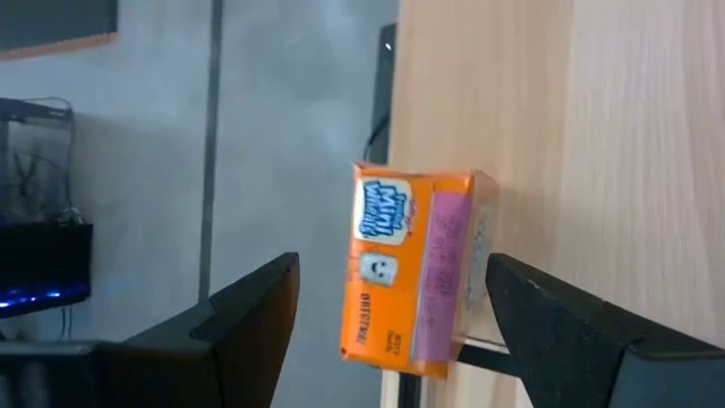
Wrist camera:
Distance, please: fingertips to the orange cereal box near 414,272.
0.3 in.

